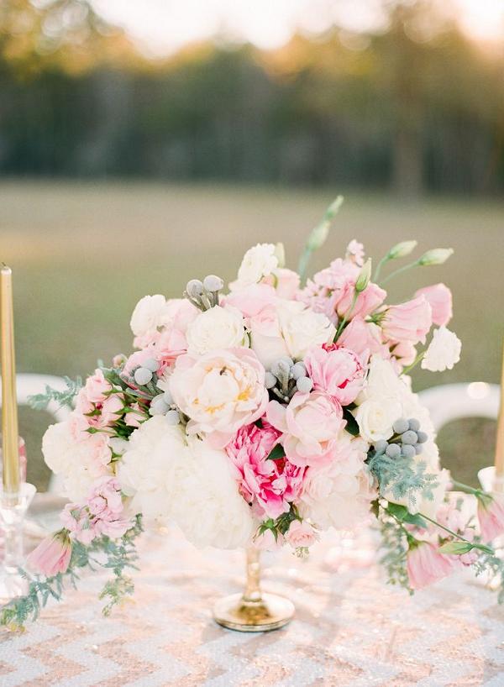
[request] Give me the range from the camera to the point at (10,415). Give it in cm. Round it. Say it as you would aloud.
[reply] One hundred fifty-one centimetres.
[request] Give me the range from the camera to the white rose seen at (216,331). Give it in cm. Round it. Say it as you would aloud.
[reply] One hundred thirty-nine centimetres.
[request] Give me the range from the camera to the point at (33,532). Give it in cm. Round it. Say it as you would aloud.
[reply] One hundred seventy-eight centimetres.
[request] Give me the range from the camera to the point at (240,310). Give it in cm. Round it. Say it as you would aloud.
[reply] One hundred forty-three centimetres.
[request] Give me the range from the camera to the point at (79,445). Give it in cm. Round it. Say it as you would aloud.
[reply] One hundred forty-five centimetres.
